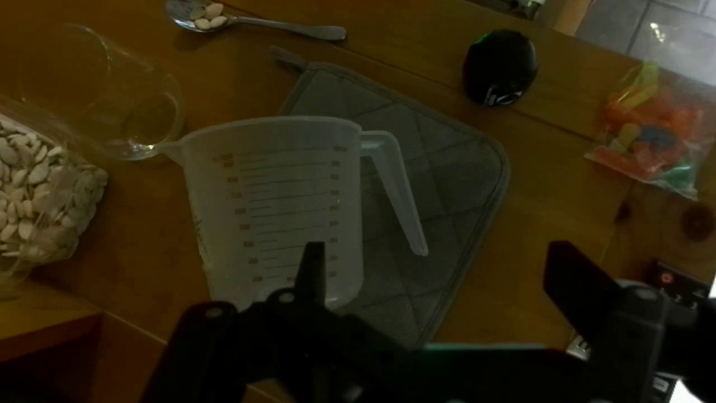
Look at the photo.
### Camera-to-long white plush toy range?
Not visible

### Please report the distance between the lens and the candy bag.
31.9 cm

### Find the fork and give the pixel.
Not in the image

### Is the gap between the camera and the spoon smaller than 30 cm?
No

### What is the true 3D distance from the point at (140, 145) to the point at (57, 239)?
10.7 cm

